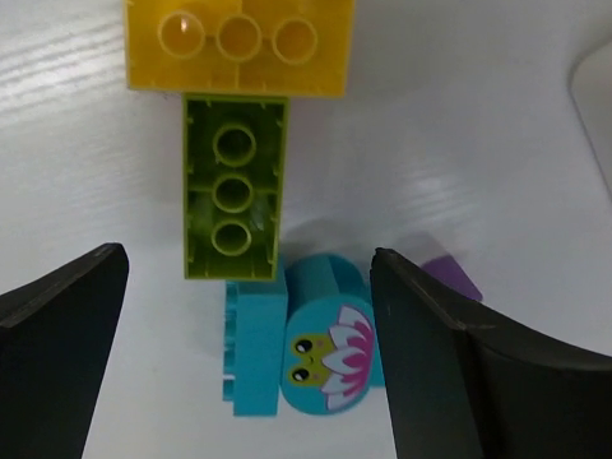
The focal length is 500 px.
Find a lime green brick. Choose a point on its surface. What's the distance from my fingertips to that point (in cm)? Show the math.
Where the fingertips would meet: at (242, 258), depth ~ 14.9 cm
Lime green brick: at (232, 134), depth ~ 15.6 cm
Ahead = object depth - fingertip depth = 15.6 - 14.9 = 0.7 cm
Right of the fingertips ~ -0.3 cm
Down from the fingertips ~ -3.8 cm
Total distance = sqrt(ahead**2 + right**2 + down**2) = sqrt(0.7**2 + (-0.3)**2 + (-3.8)**2) = 3.9 cm
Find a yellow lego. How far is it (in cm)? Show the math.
Location: (246, 37)
Opposite edges: (125, 31), (349, 42)
Size in the image = sqrt((349 - 125)**2 + (42 - 31)**2) = 224 px
Physical size ~ 6.3 cm
Distance = focal length * physical size / size in the image = 500 * 6.3 / 224 = 14.1 cm
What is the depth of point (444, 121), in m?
0.198
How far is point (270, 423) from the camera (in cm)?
26.0
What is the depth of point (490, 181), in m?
0.210
